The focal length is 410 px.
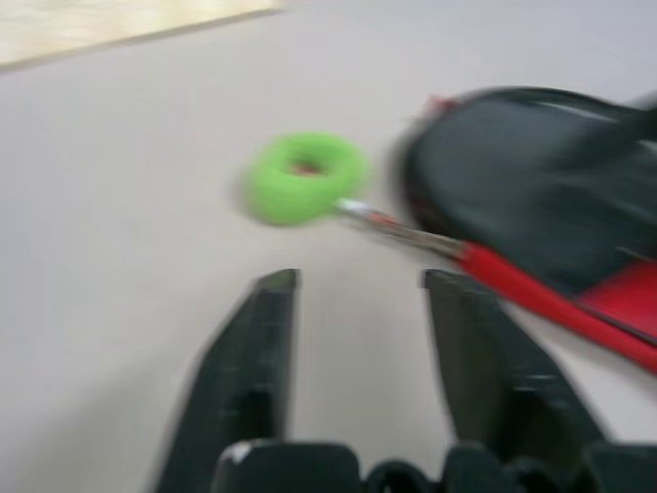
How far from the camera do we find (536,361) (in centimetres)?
7.3

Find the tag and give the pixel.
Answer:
(306,178)

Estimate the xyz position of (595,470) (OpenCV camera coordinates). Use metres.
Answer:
(0.038, 0.031, 0.056)

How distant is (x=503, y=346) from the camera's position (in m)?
0.074

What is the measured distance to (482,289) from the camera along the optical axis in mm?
89

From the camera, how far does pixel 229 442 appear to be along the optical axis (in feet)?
0.222

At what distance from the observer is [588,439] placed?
0.217 ft

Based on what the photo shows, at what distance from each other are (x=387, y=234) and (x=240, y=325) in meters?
0.146

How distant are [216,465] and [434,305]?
6.5 centimetres

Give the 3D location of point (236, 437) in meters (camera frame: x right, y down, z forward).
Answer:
(-0.016, 0.033, 0.070)

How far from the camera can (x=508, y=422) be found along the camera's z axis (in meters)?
0.074

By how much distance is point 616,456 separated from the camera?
58mm

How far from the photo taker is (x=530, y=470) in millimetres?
64
